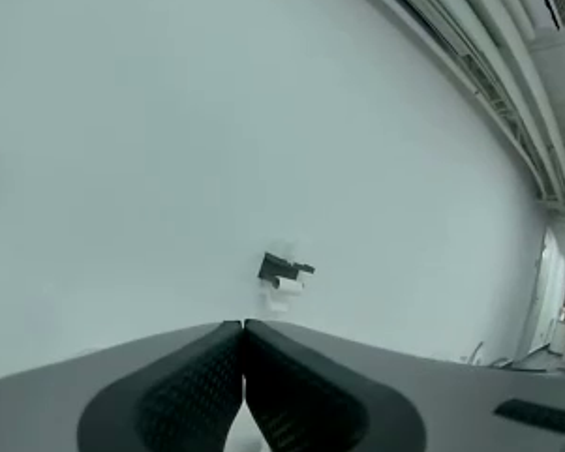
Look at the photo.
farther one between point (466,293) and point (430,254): Point (466,293)
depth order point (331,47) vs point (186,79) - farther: Point (331,47)
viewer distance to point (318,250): 1.15 m
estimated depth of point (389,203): 1.36 m
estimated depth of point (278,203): 1.03 m
